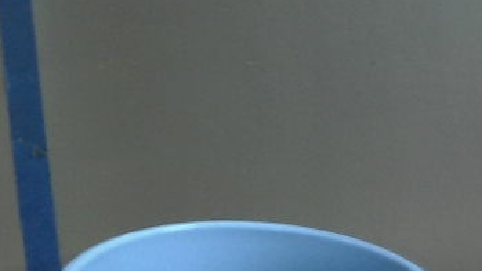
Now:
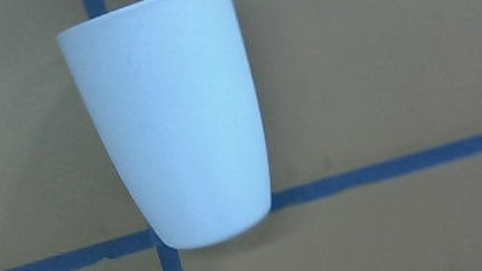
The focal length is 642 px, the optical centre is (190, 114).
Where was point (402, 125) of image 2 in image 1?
out of view
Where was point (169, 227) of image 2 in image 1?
out of view
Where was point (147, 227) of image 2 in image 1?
out of view
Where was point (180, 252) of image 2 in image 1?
out of view
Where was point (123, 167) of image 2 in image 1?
out of view
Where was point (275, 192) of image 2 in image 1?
out of view
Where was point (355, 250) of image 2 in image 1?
out of view
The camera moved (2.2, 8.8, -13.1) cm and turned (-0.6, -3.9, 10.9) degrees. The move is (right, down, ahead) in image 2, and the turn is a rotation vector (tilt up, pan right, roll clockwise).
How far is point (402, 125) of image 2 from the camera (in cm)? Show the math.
Match in image 1: out of view, so can't triangulate
Estimated depth ≈ 33.5 cm
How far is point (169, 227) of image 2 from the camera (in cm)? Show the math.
Match in image 1: out of view, so can't triangulate
Estimated depth ≈ 28.7 cm
